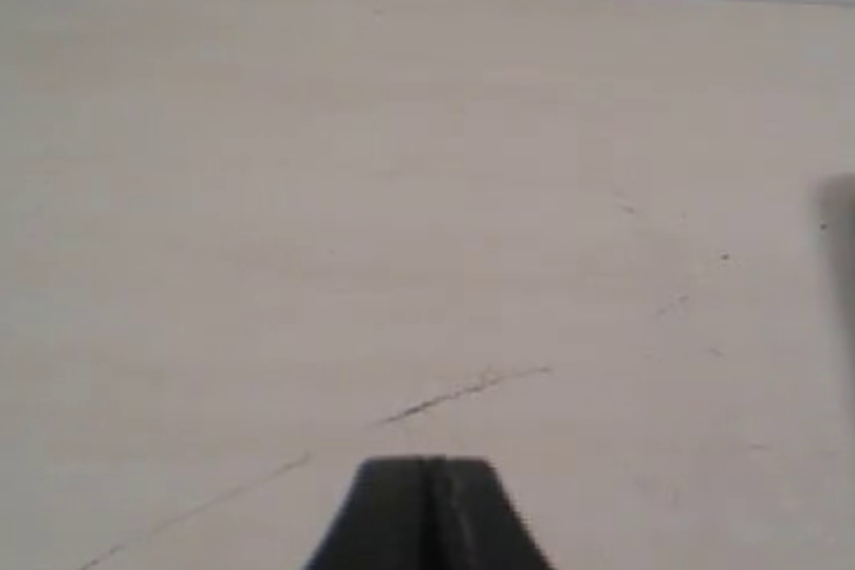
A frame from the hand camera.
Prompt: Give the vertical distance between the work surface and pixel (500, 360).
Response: around 0.0 in

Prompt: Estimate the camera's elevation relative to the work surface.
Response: around 10.5 in

